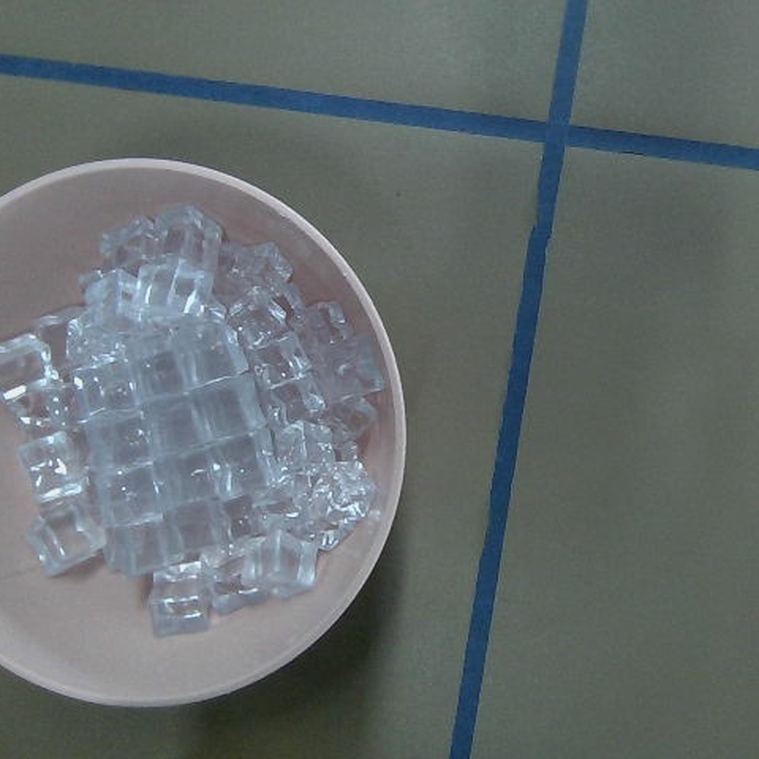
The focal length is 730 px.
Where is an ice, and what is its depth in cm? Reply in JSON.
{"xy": [64, 536], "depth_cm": 32.4}
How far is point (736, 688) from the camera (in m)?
0.35
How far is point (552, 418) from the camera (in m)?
0.35
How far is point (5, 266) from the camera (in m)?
0.30
